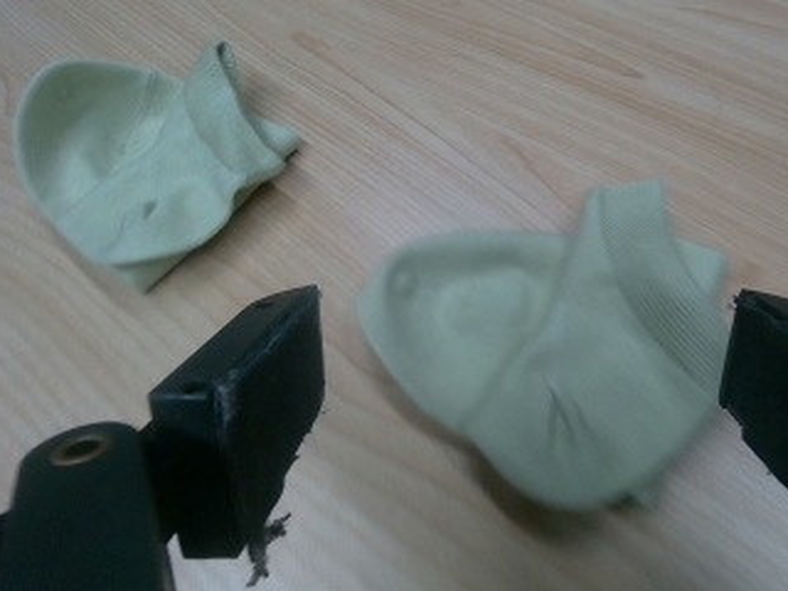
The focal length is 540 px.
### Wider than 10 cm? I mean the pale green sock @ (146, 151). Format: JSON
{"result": false}

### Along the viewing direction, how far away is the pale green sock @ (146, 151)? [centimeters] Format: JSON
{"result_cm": 21}

